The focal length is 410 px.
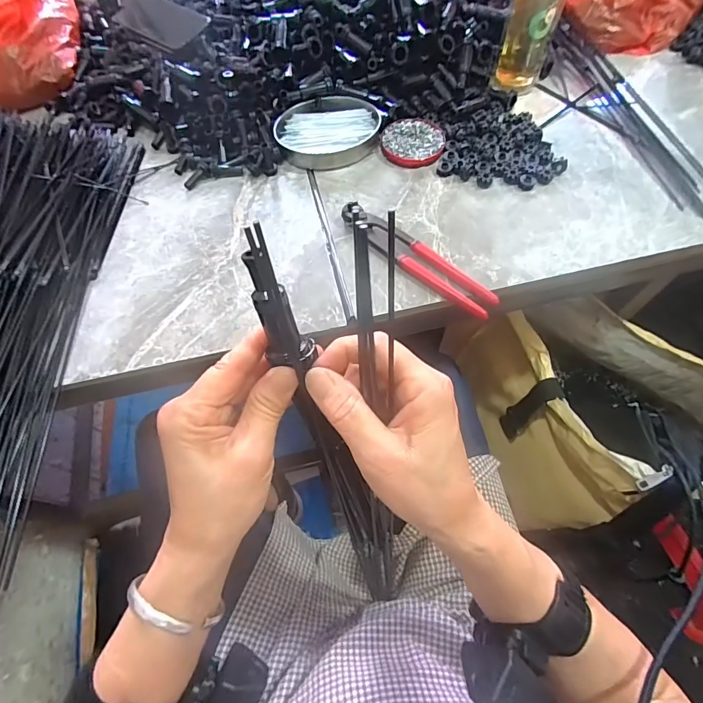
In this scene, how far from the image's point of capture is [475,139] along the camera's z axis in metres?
0.52

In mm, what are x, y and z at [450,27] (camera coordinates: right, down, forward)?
(131, -430, 544)

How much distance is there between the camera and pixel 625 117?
0.53 m

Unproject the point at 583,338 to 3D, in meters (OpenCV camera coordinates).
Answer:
(0.346, -0.020, 0.611)

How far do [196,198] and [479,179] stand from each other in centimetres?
34.6

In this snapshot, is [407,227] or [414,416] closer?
[414,416]

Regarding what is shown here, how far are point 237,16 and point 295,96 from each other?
215 mm

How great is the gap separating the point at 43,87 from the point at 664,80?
870 millimetres

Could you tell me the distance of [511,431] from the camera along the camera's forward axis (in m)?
0.63

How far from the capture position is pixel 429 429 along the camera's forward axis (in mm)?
220

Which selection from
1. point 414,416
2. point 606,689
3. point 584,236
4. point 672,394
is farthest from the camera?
point 672,394

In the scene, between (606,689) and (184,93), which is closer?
(606,689)

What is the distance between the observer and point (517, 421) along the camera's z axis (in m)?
0.62

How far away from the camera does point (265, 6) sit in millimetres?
625

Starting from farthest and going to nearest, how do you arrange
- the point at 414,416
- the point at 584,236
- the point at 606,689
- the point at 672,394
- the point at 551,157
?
the point at 672,394 > the point at 551,157 > the point at 584,236 > the point at 606,689 > the point at 414,416

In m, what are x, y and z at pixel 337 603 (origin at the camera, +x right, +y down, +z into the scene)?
(-0.017, 0.294, 0.478)

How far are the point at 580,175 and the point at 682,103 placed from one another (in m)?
0.20

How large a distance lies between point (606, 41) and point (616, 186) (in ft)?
0.92

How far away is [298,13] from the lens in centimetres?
56.8

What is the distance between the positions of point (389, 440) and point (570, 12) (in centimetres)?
71.3

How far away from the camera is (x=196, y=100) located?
1.822ft

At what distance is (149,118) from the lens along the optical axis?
0.55 meters
